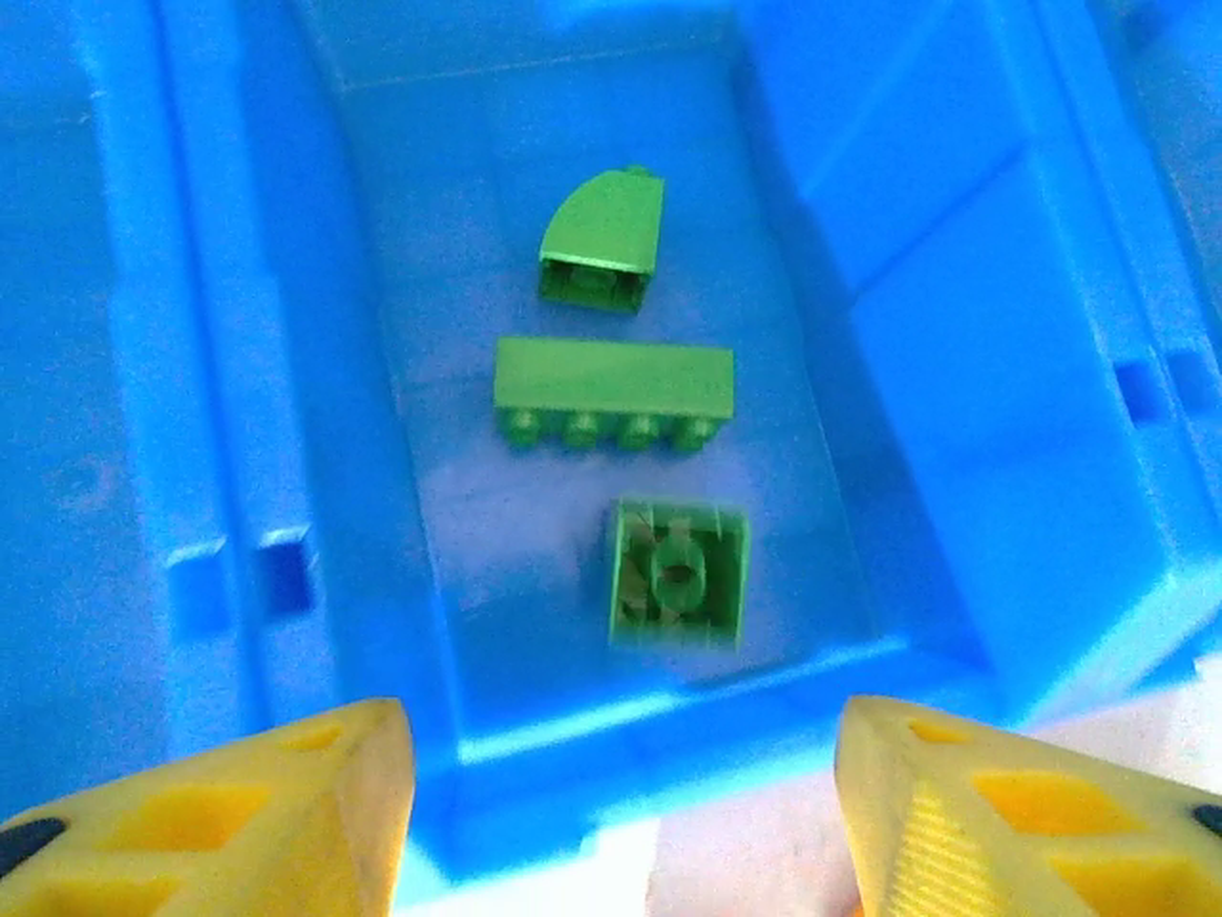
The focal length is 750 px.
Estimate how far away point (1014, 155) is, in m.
0.138
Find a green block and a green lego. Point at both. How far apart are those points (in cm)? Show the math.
Green block: pixel (583, 392), depth ≈ 19.5 cm
Green lego: pixel (600, 243), depth ≈ 20.2 cm
Difference in the image plane ≈ 4.1 cm
Depth difference = 20.2 - 19.5 = 0.7 cm
Distance = √(difference in the image plane² + depth difference²) = √(4.1² + 0.7²) = 4.2 cm
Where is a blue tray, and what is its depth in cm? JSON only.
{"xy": [273, 218], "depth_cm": 12.2}
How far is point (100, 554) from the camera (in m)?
0.203
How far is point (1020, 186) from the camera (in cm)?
13.8
